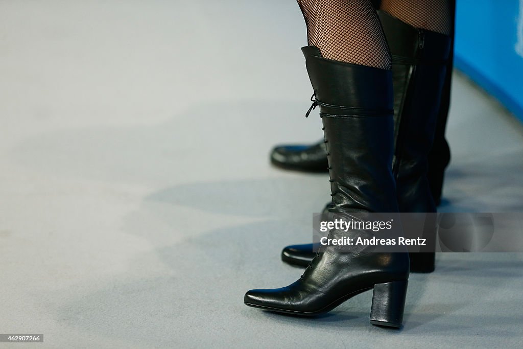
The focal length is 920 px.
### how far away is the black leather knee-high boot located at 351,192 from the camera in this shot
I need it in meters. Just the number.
1.29

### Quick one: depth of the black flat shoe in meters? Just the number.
1.89

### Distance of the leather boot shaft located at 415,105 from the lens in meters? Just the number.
1.45

